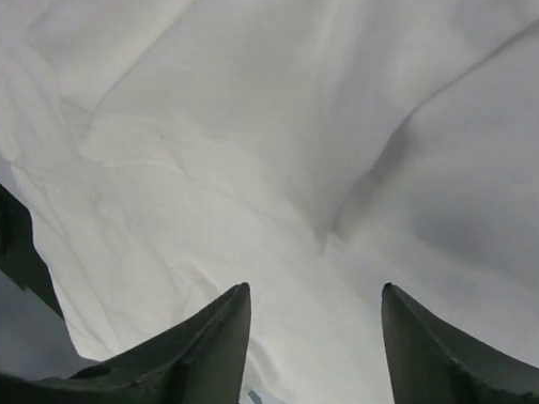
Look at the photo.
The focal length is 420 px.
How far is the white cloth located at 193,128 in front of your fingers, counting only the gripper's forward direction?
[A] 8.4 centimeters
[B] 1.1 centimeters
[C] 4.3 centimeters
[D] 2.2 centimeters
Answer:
A
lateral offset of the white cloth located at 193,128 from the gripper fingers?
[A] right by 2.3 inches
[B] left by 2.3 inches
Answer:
B
